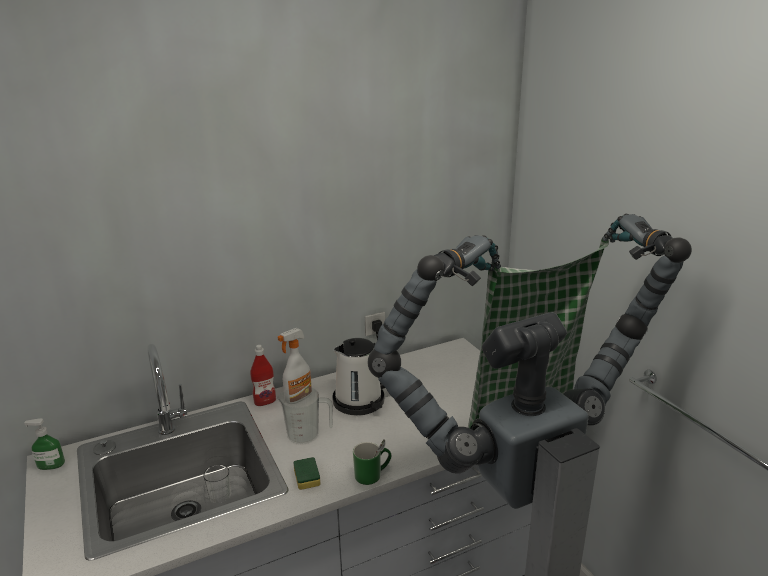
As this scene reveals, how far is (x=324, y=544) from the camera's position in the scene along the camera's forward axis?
185.5 cm

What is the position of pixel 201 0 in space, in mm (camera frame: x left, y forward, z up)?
(501, 1725, 789)

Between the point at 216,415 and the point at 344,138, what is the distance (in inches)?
40.18

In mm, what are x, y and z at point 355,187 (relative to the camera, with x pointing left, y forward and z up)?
(97, 2144, 343)

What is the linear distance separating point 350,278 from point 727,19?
1.359 meters

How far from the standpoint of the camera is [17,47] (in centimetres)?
158.1

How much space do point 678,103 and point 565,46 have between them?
489 millimetres

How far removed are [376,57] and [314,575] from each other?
1.612 m

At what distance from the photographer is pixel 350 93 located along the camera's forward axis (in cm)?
201.2

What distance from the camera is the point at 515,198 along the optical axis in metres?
2.453

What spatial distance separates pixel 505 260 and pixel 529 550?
129.1 cm

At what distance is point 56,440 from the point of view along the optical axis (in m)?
1.886

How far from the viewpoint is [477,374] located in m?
1.722

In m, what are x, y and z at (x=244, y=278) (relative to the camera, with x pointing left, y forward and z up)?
(0.463, 2.087, 0.032)

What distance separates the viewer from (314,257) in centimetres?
217.4

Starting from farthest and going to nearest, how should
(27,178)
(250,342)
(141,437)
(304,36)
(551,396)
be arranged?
1. (250,342)
2. (141,437)
3. (304,36)
4. (27,178)
5. (551,396)

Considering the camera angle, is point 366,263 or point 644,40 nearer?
point 644,40

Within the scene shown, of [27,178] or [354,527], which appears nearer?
[27,178]

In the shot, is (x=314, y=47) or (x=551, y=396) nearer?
(x=551, y=396)

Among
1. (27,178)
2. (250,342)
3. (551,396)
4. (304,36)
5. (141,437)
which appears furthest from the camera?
(250,342)

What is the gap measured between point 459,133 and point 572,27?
0.496 m

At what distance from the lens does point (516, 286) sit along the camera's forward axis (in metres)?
1.695

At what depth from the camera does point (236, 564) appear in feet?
5.684
